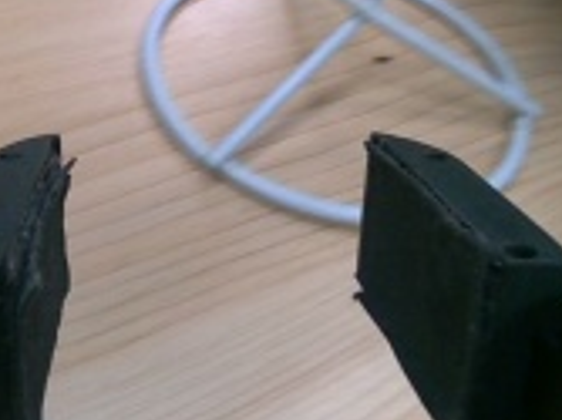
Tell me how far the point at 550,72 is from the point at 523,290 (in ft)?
0.796

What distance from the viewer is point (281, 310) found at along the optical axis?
207mm

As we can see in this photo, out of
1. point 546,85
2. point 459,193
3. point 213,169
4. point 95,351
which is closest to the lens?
point 459,193

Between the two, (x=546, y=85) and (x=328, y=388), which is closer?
(x=328, y=388)

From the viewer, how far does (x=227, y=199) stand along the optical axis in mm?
225

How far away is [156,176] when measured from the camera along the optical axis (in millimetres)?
224

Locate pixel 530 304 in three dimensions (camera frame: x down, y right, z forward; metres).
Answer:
(0.009, 0.024, 0.079)

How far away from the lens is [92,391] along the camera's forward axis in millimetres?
180

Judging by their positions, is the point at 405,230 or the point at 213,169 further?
the point at 213,169

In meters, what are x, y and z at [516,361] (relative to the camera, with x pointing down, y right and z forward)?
(0.015, 0.023, 0.081)

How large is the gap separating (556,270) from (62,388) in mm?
134

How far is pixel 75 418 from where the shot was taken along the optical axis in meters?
0.175

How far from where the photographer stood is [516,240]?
0.264 ft

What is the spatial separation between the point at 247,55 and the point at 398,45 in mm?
61

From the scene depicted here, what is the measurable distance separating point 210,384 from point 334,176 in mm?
84

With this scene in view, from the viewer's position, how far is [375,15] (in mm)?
249

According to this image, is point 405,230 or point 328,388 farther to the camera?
point 328,388

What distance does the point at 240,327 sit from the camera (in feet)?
0.659

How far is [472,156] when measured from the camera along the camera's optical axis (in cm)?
26.1

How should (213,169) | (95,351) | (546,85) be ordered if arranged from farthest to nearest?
(546,85)
(213,169)
(95,351)

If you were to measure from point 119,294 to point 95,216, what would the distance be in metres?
0.026

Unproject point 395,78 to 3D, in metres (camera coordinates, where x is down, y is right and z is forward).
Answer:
(-0.048, 0.040, 0.277)
